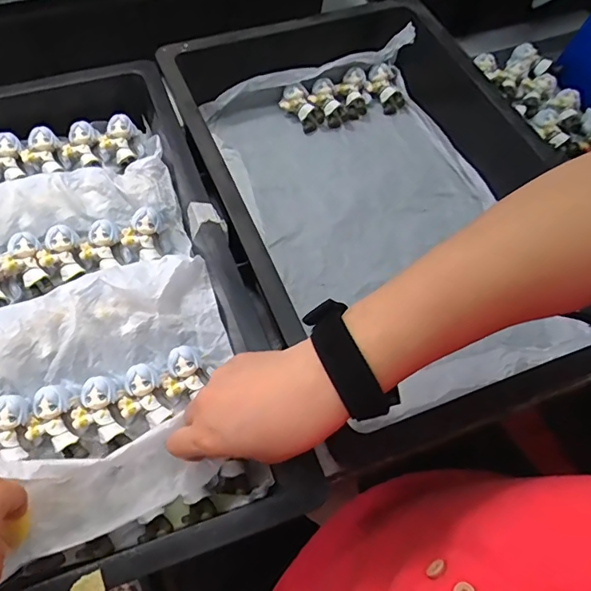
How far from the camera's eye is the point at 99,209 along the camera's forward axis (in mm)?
430

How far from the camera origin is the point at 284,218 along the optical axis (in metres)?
0.504

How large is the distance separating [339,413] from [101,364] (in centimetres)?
21.2

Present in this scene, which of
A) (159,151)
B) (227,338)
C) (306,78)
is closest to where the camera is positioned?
(227,338)

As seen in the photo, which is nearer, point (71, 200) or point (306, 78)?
point (71, 200)

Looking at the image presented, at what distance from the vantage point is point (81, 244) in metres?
0.412

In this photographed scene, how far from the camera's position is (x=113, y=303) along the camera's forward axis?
37.6cm

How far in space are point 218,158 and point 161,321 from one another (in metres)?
0.157

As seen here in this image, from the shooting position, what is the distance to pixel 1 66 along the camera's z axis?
1.599 feet

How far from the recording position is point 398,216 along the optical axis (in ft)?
1.672

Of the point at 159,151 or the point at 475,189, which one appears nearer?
the point at 159,151

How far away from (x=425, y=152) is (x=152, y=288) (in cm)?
34.6

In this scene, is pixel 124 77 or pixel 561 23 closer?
pixel 124 77

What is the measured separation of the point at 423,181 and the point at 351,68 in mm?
168

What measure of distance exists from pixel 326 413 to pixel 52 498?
0.213 m

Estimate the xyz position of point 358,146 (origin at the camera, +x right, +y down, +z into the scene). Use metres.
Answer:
(0.070, -0.170, 0.557)

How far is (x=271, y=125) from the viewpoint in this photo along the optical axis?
566mm

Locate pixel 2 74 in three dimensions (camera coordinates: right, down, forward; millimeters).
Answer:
(-325, -245, 492)

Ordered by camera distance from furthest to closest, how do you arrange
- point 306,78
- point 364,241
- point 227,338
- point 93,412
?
point 306,78 → point 364,241 → point 227,338 → point 93,412

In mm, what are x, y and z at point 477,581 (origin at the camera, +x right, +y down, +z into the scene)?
(89, 142, 239)

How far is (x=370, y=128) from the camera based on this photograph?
0.568 meters

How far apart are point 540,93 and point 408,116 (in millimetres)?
135

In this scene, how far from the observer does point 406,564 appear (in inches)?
11.39
